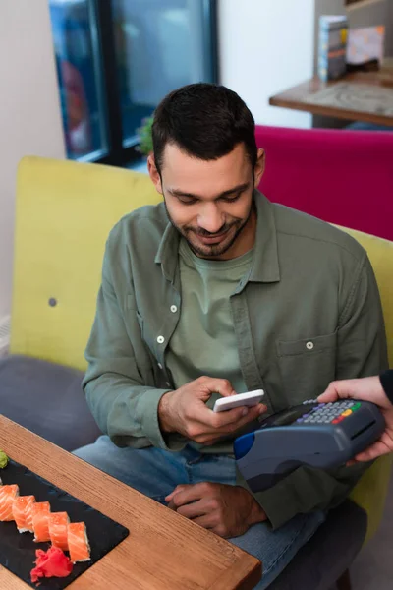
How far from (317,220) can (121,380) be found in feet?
1.58

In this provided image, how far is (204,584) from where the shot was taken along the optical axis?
0.93 m

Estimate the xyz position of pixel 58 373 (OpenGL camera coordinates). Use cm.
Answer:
(-36, -20, -194)

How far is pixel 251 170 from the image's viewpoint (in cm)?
128

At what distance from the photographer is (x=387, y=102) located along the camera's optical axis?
2795 mm

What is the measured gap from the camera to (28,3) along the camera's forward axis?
7.03 ft

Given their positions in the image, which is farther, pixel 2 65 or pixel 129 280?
pixel 2 65

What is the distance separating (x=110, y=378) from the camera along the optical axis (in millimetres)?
1438

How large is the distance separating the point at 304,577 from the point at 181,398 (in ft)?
1.28

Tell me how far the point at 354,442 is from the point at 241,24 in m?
3.08

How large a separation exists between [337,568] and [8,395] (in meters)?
0.93

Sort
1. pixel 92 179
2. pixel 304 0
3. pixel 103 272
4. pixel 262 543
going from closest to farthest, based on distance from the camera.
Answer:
1. pixel 262 543
2. pixel 103 272
3. pixel 92 179
4. pixel 304 0

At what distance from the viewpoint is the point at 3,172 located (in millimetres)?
2201

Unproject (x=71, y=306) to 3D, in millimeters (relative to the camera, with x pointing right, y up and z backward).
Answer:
(-324, -29, -1915)

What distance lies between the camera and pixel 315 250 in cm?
133

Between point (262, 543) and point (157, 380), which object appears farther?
point (157, 380)

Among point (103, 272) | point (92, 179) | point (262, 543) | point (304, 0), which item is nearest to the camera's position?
point (262, 543)

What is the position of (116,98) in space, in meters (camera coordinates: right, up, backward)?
(-0.38, 0.92, -3.48)

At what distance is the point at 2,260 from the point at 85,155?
150cm

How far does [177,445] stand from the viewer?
4.46 feet

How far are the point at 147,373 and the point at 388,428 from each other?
19.6 inches

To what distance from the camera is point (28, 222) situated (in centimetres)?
193
